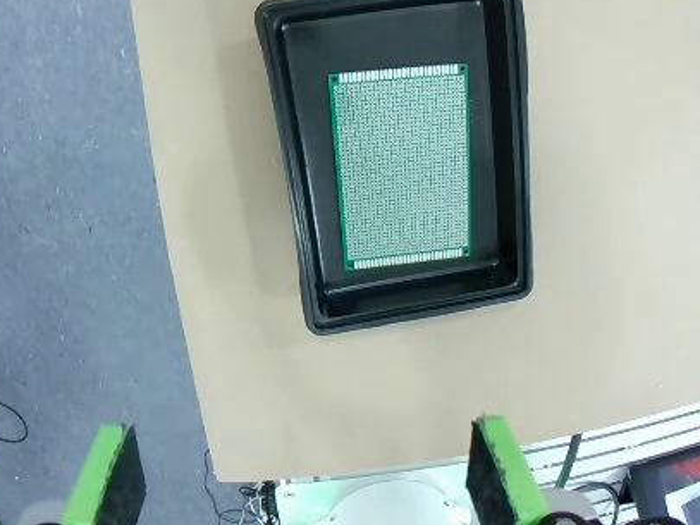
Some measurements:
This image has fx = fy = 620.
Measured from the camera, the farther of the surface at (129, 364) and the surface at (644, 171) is the surface at (129, 364).
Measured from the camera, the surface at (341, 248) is 0.373 m away.
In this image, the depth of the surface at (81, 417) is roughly 1.435 m.
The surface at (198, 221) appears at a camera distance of 0.357 m.
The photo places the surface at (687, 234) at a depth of 0.406 m.
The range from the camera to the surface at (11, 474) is 1.494 m.
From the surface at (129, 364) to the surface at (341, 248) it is 1.161 m.
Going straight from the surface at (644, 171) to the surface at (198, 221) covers 0.290 m.
